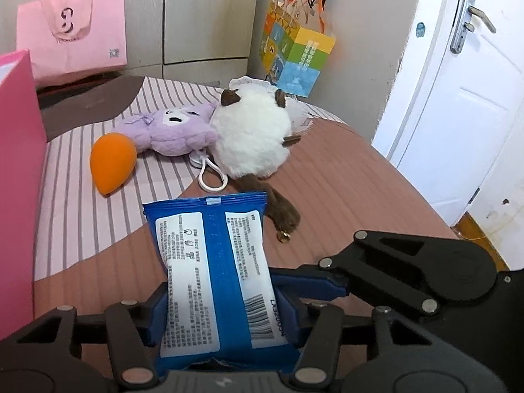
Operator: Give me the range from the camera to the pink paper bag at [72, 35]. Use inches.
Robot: about 23 in
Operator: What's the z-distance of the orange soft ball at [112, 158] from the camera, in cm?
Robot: about 22 cm
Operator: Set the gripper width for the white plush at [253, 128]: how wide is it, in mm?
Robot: about 62 mm
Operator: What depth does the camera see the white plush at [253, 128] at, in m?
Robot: about 0.22 m
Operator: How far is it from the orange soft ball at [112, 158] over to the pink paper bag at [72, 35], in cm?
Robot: about 66 cm
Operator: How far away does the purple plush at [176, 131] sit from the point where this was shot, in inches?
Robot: about 10 in
